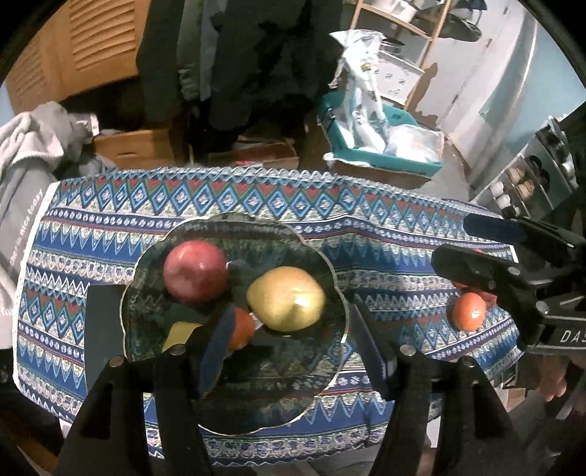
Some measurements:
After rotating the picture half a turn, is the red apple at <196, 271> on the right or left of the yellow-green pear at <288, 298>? right
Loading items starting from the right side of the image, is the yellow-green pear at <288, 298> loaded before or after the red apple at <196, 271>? before
